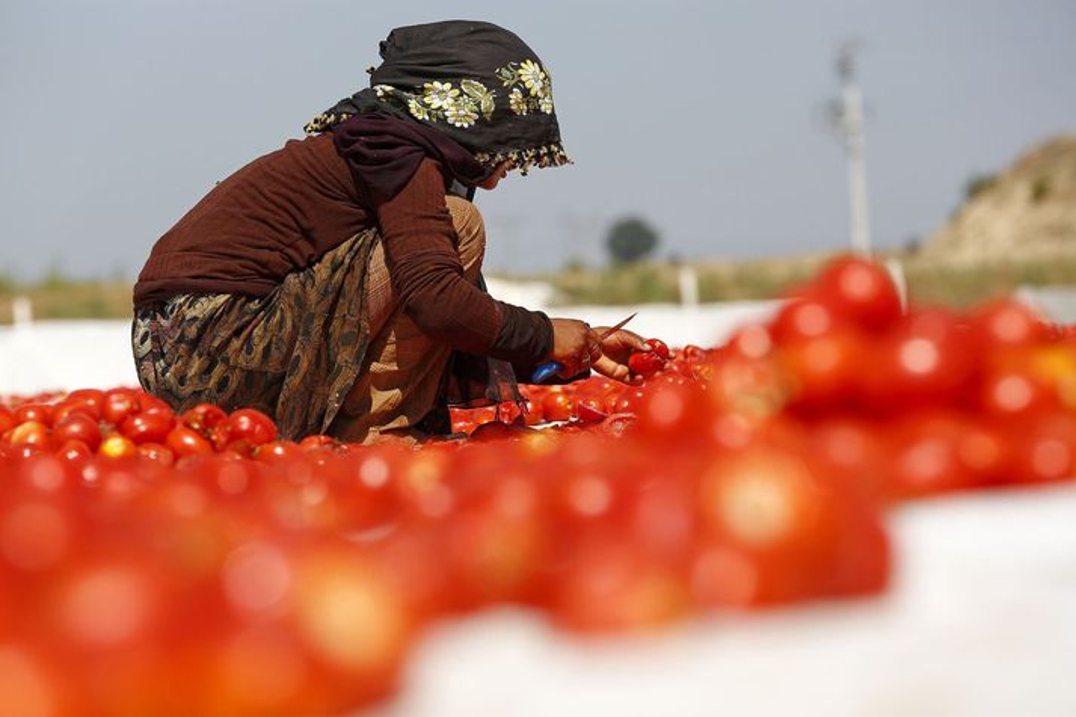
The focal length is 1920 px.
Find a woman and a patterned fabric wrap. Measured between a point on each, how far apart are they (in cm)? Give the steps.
Woman: pixel (368, 257), depth ≈ 356.4 cm
Patterned fabric wrap: pixel (295, 350), depth ≈ 357.3 cm
Gap in the image plane ≈ 22.2 cm
Depth gap = 357.3 − 356.4 = 0.9 cm
Total distance = √(gap in the image plane² + depth gap²) = √(22.2² + 0.9²) = 22.2 cm
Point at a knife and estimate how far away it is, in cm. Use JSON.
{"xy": [560, 367], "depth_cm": 352.0}
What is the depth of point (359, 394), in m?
3.655
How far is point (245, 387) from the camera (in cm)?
362.6
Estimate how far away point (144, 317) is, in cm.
364.3
